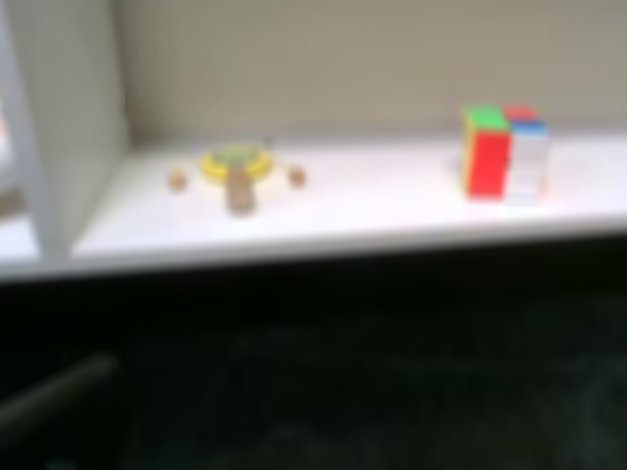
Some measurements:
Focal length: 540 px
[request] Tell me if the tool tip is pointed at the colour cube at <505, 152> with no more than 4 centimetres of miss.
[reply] no
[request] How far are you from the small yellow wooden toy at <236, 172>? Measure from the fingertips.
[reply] approximately 29.4 centimetres
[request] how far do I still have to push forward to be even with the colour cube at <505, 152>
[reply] approximately 26.1 centimetres
